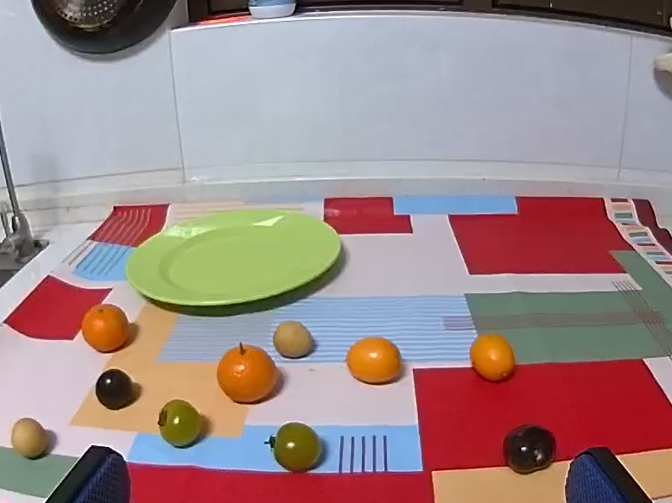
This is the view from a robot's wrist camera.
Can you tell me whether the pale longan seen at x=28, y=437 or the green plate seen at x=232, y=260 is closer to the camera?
the pale longan
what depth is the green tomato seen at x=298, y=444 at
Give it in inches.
11.4 inches
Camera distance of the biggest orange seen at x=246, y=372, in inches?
13.3 inches
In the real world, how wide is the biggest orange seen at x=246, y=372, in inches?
1.6 inches
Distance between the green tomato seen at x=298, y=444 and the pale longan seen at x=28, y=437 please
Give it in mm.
177 millimeters
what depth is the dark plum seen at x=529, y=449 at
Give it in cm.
27.6 centimeters
